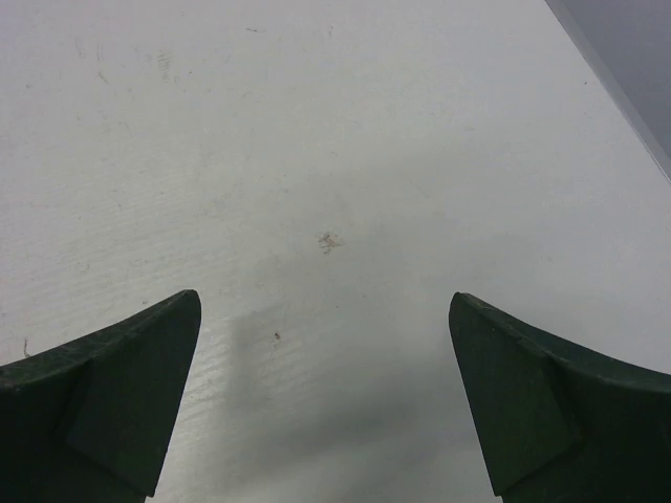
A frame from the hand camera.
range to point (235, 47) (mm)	238
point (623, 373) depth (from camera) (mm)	76
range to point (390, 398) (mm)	179
